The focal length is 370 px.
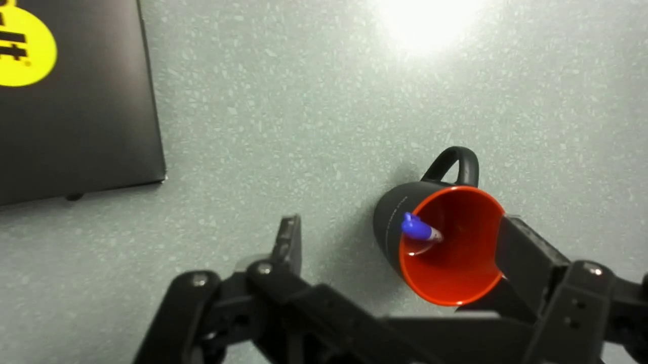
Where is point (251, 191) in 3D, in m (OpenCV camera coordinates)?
(-0.063, 0.007, 0.318)

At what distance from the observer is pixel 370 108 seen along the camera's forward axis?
1.080 feet

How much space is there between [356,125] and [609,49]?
27.1cm

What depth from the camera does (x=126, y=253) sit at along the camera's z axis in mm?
303

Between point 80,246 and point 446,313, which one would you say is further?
point 446,313

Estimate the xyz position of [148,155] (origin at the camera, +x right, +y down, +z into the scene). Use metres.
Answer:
(-0.133, -0.021, 0.277)

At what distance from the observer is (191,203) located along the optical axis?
309 mm

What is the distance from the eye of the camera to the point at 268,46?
1.003 feet

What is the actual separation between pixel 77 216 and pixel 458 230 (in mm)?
309

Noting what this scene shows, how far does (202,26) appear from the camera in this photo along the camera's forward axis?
11.58 inches

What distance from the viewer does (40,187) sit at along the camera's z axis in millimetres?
248

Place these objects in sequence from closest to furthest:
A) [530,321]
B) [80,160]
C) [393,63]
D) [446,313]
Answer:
[80,160] → [530,321] → [393,63] → [446,313]

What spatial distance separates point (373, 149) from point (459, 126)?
8.6 centimetres

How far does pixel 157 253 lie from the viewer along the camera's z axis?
12.14 inches

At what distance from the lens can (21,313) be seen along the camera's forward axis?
0.293 metres

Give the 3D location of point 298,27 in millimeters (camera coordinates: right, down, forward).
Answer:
(-22, -130, 308)

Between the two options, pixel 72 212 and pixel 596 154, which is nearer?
pixel 72 212

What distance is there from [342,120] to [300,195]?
0.076 metres

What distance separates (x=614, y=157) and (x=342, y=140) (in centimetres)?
29.0

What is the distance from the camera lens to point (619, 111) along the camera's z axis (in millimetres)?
380

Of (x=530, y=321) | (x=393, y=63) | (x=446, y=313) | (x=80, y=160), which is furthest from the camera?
(x=446, y=313)

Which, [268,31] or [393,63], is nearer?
[268,31]

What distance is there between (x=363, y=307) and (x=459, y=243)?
0.357 ft
